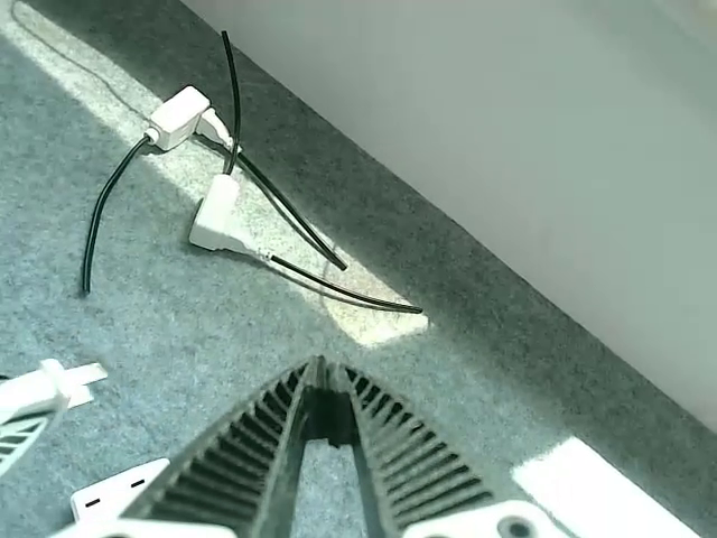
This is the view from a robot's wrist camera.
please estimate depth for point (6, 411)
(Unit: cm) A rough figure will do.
14cm.
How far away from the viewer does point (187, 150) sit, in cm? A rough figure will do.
40cm.
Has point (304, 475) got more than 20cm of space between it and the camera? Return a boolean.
True
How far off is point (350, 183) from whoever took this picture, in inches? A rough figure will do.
17in.
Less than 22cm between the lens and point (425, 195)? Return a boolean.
False
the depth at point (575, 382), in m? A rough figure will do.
0.43m.
